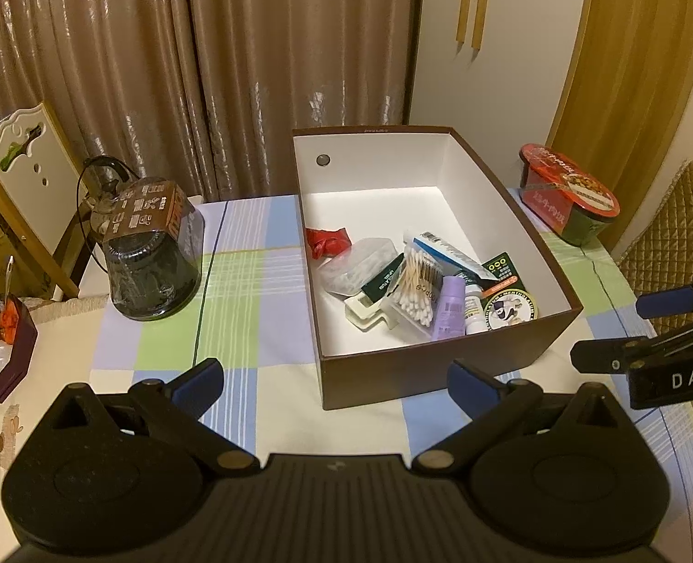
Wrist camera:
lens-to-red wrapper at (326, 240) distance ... 40.9 centimeters
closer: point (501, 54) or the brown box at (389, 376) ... The brown box at (389, 376)
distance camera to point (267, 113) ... 118.4 centimeters
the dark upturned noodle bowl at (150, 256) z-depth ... 32.1 centimeters
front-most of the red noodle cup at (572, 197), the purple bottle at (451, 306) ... The purple bottle
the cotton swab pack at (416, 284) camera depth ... 33.6 centimeters
